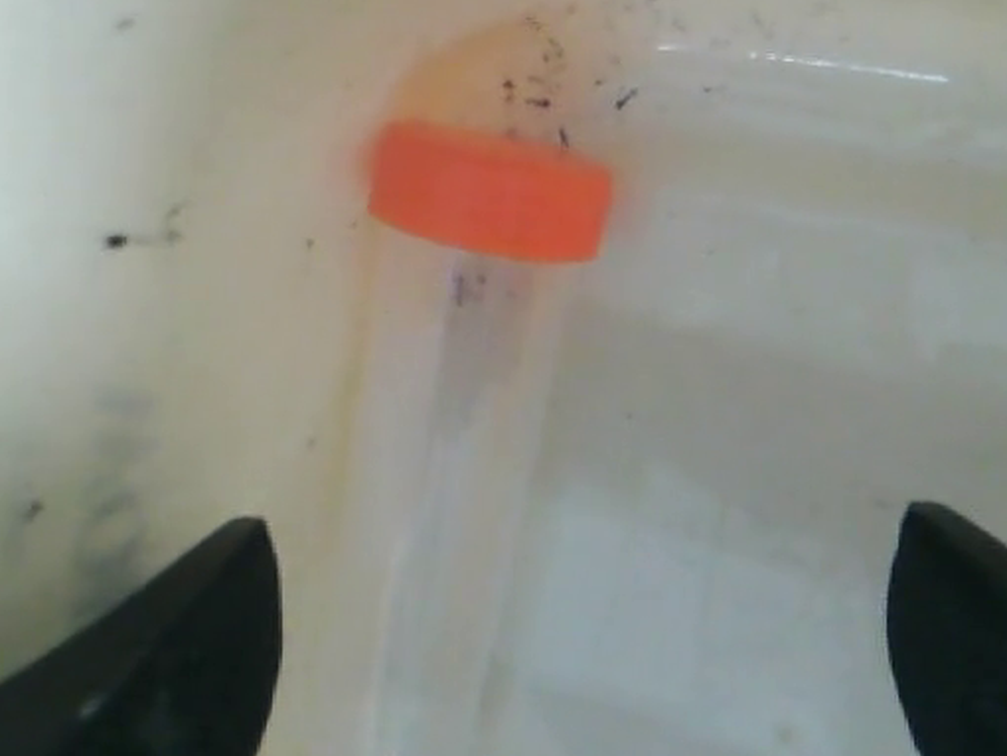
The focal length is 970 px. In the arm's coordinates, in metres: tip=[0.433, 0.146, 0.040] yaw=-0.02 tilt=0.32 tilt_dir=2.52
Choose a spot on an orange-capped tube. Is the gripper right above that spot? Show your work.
Orange-capped tube: pixel (490, 220)
Spot straight below the gripper: (640, 479)
Gap right in the picture ≈ -0.018 m
Gap up in the picture ≈ 0.043 m
Picture right, in the arm's axes = (cos(yaw), sin(yaw)) = (cos(-0.02), sin(-0.02)) = (1.000, -0.020)
Picture up, in the arm's axes = (-sin(yaw), cos(yaw)) = (0.020, 1.000)
Move = gap right × picture right + gap up × picture up = -0.018 × (1.000, -0.020) + 0.043 × (0.020, 1.000) = (-0.017, 0.043) m
New position = tip + move = (0.433, 0.146) + (-0.017, 0.043) = (0.416, 0.189) m
Length of the move = √((-0.017)² + 0.043²) = 0.046 m
Lined up (within 0.02 m)? 0.046 ≥ 0.02, so no
